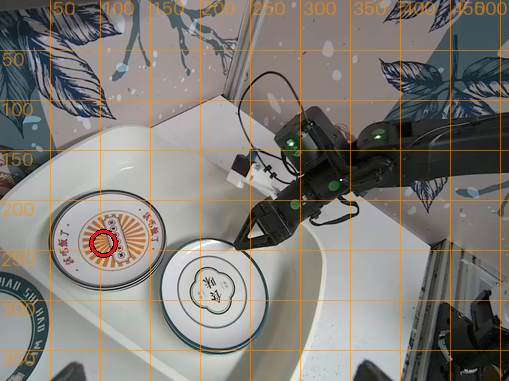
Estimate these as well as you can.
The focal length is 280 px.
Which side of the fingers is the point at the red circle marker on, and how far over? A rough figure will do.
The off-center distance of the point at the red circle marker from the gripper centerline is 187 mm left.
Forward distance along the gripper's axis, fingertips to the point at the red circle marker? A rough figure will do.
The axial distance from the jaws to the point at the red circle marker is 343 mm.
